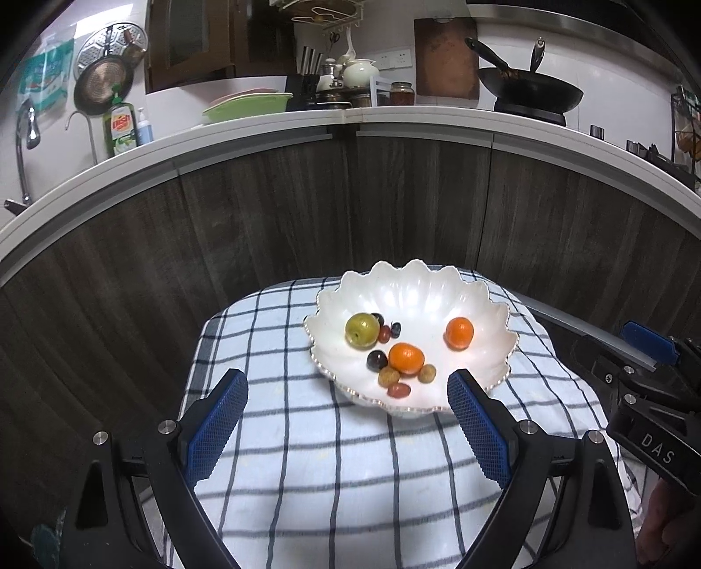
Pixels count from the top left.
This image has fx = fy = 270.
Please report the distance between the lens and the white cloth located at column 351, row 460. 10 inches.
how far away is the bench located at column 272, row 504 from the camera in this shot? 8 inches.
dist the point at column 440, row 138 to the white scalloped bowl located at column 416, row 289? 13 inches.
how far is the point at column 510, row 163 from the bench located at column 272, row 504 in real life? 26 inches.
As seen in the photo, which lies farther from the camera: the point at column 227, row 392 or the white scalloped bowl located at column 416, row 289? The white scalloped bowl located at column 416, row 289.
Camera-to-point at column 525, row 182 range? 16 inches.
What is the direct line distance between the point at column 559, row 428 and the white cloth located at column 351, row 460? 11 inches.
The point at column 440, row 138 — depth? 19 inches.
